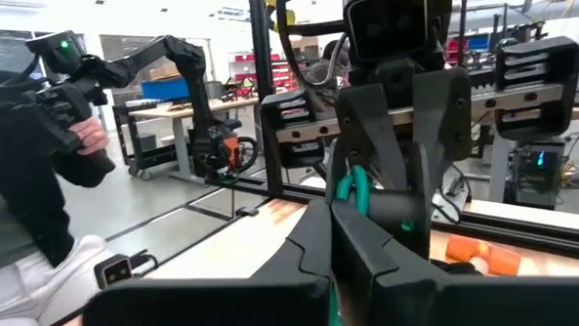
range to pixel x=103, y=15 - 471 centimeters
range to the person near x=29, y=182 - 63 centimeters
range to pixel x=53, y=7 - 440 centimeters
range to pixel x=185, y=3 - 506 centimeters
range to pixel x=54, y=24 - 443 centimeters
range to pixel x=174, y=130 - 357 centimeters
